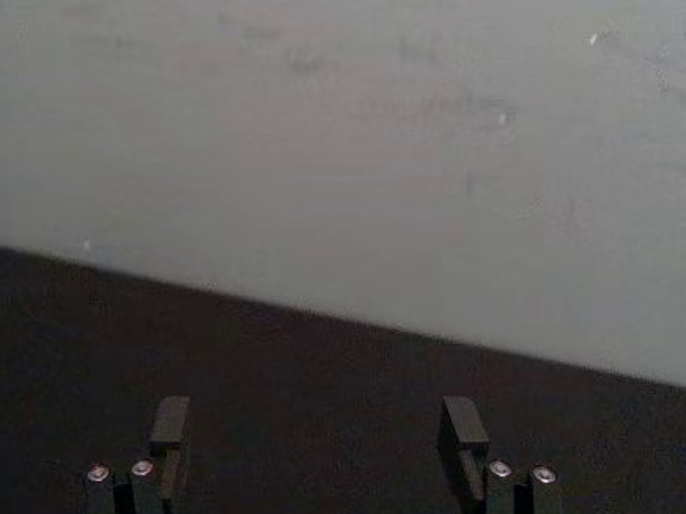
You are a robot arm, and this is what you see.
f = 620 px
Of the point at (328,80) and the point at (302,470), which lies nearer to the camera?
The point at (302,470), by the look of it.
Order the point at (351,32) and the point at (110,186) by distance to the camera: which is closest?
Going with the point at (351,32).
Is the point at (151,140) or the point at (482,11) the nearer one?
The point at (482,11) is closer.
So how far away from us is the point at (200,85) in this picture? Use centimeters.
Maybe 37.5 centimeters.
